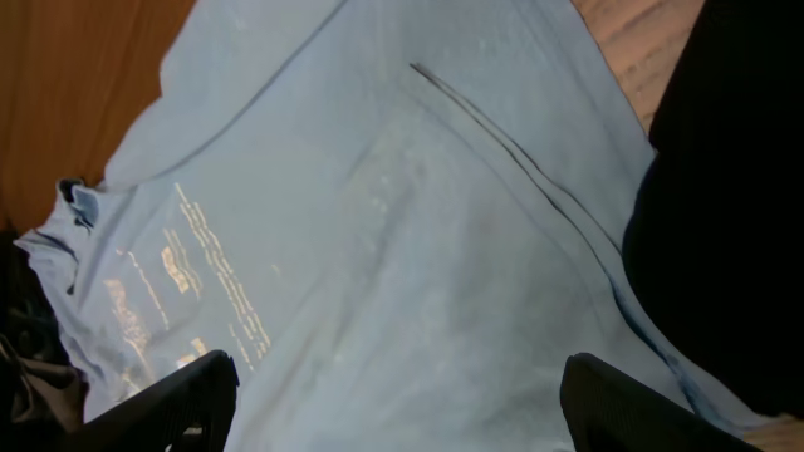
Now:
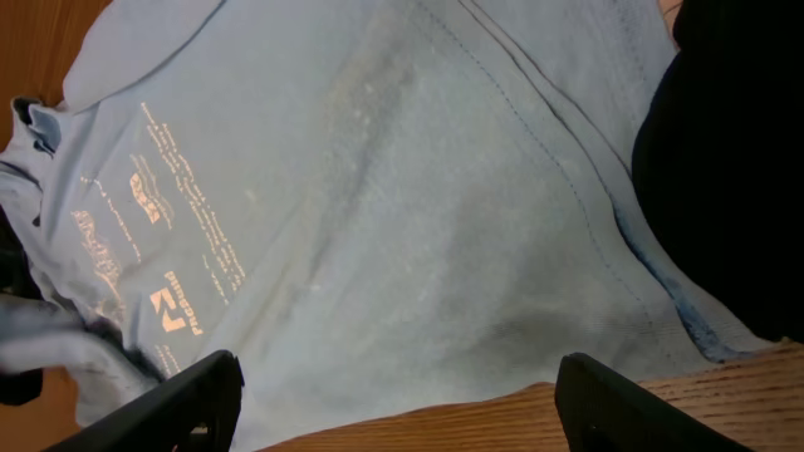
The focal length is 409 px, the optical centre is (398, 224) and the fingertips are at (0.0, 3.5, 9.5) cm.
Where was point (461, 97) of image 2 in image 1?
[469, 188]
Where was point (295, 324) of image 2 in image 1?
[319, 392]
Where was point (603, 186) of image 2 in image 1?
[602, 268]
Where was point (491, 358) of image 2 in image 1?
[510, 428]
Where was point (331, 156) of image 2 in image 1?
[350, 236]
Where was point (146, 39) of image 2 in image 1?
[183, 131]
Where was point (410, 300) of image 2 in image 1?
[429, 371]
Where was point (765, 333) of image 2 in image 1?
[765, 409]
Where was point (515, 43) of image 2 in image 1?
[514, 143]
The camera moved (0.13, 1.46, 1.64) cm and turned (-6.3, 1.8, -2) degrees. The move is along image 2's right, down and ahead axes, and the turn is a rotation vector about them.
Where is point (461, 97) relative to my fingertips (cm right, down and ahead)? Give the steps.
Match in image 1: (469, 188)
Lens distortion: small
With the camera's turn undone = (469, 188) rotated by (6.3, -1.8, 2) degrees = (459, 145)
Parallax in y = 145 - 97 = 48 px
Pixels from centre = 145 - 224 = -79 px
Depth = (focal length · move down - pixels from centre · move ahead) / parallax = (409 · 1.46 - (-79) · 1.64) / 48 = (597.14 - (-129.56)) / 48 = 726.7 / 48 = 15.1 cm
Right of the camera = (x - centre x) · depth / focal length = (461 - 398) · 15.1 / 409 = 2.3 cm
Down from the camera = (y - centre y) · depth / focal length = (97 - 224) · 15.1 / 409 = -4.7 cm
From the fingertips = (right, down, depth) - fingertips = (2.3, -4.7, 15.1) - (0.0, 3.5, 9.5) = (2.3, -8.2, 5.6) cm
If I closed now, would that point be between the fingertips? no
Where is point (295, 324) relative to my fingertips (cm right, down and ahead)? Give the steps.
Match in image 1: (319, 392)
Lens distortion: small, but the point shifts too little to triangulate reliably
Depth ≈ 24.7 cm
Right of the camera = (x - centre x) · depth / focal length = (295 - 398) · 24.7 / 409 = -6.2 cm
Down from the camera = (y - centre y) · depth / focal length = (324 - 224) · 24.7 / 409 = 6.0 cm
From the fingertips = (right, down, depth) - fingertips = (-6.2, 6.0, 24.7) - (0.0, 3.5, 9.5) = (-6.2, 2.5, 15.2) cm
If I closed now, would that point be between the fingertips? no
